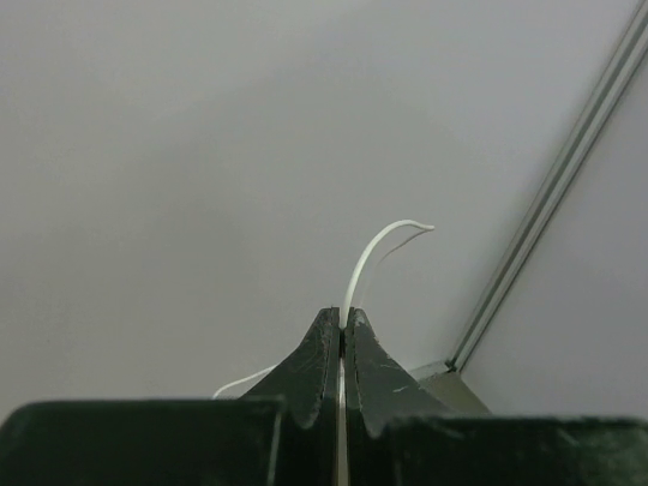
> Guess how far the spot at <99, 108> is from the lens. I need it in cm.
The camera is 34.6 centimetres from the spot at <99, 108>.
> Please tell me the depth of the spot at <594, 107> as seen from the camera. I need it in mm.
I'd estimate 639 millimetres.
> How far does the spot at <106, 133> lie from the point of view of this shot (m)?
It's 0.357 metres away.
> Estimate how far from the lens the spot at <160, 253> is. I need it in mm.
It's about 437 millimetres away.
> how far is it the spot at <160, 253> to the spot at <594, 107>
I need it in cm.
~59.8 centimetres
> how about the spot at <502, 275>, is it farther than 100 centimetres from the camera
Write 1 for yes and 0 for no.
0
